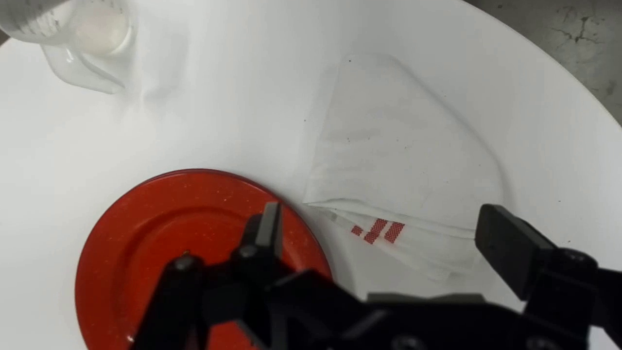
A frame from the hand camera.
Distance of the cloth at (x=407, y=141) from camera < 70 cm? Yes
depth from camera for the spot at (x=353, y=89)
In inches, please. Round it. 14
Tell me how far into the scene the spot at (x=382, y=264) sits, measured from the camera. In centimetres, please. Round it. 37
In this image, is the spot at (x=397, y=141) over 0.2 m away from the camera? Yes
